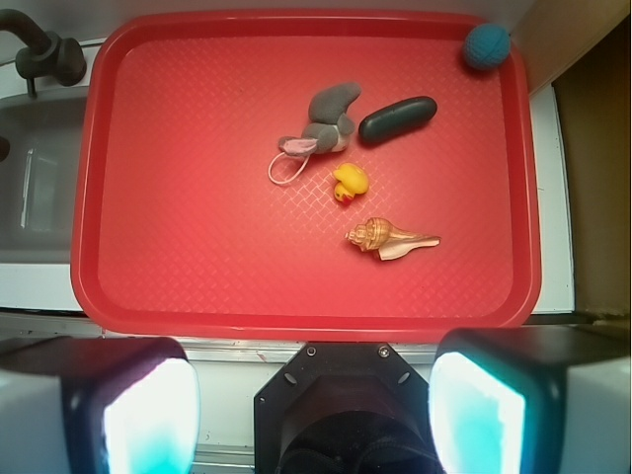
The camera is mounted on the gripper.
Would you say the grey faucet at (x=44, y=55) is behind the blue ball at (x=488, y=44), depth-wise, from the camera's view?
yes
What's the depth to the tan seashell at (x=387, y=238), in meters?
0.289 m
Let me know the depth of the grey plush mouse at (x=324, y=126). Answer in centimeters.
29.1 cm
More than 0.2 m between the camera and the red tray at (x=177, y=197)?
yes
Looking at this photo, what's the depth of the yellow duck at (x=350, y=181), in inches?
11.7 in
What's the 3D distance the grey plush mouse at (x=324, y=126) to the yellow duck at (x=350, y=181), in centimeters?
5.4 cm
